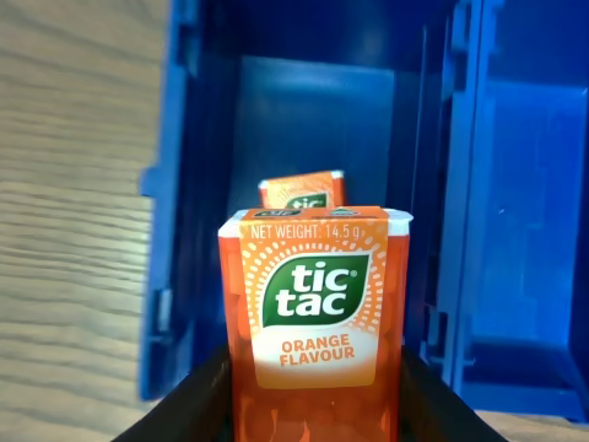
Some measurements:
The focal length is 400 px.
Of the surface at (544,50) and the small orange plastic candy box seen at (314,321), the one farther from the camera is the surface at (544,50).
Comparing the surface at (192,307) and the surface at (501,402), the smaller distance from the camera belongs to the surface at (192,307).
The surface at (352,386) sits 8.2 centimeters from the camera.
The z-distance from the camera to the surface at (438,21) is 14.8 centimeters.
Between the surface at (471,301) and the surface at (296,301), the one more in the foreground is the surface at (296,301).
The direct distance between the surface at (438,21) and the small orange plastic candy box seen at (314,321) works out to 12.7 centimeters.
